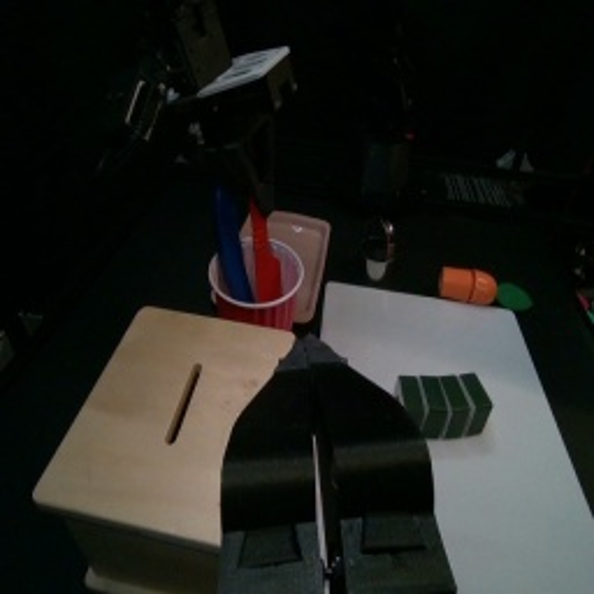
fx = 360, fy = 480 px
The vector from the spot at (428,465) to the wooden box at (175,421) has a length of 22.4 cm.
Relative to the camera, the spot at (191,54) sits at a depth of 27.8 cm.
The wooden box at (175,421) appears at a camera distance of 26.0 cm.
Of the two, the spot at (504,416) and the spot at (448,184), the farther is the spot at (448,184).
Of the spot at (247,397) and the spot at (576,284), the one in front from the camera's view is the spot at (247,397).
The range from the camera to the spot at (428,465) is 7.2 cm.
In camera coordinates, the spot at (270,397) has a depth of 9.8 cm.
